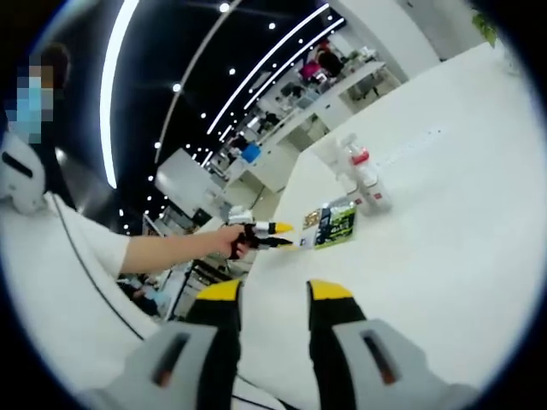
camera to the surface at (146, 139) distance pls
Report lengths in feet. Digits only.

9.3

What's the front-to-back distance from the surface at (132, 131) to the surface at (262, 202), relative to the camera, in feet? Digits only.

4.6

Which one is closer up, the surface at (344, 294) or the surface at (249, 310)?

surface at (344, 294)

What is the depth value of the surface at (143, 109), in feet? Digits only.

6.9

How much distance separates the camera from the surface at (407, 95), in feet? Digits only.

1.8

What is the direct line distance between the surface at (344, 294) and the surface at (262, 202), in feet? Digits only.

11.7

